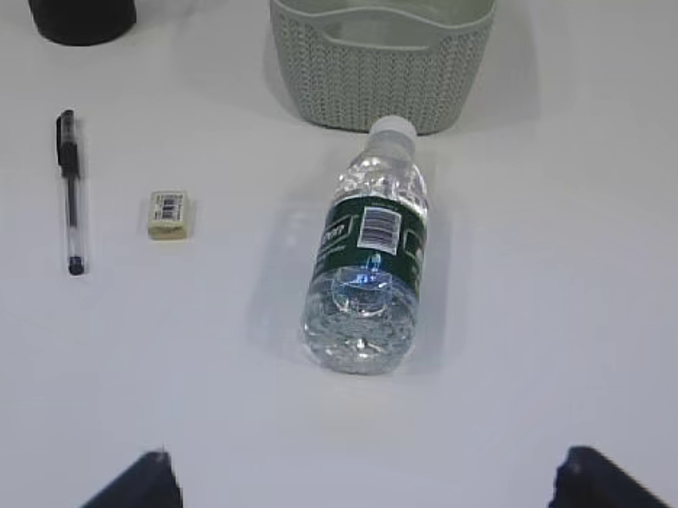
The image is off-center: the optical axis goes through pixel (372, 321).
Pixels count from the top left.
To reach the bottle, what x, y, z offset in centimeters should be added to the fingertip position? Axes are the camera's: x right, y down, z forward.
(-0.4, -3.2, 23.5)
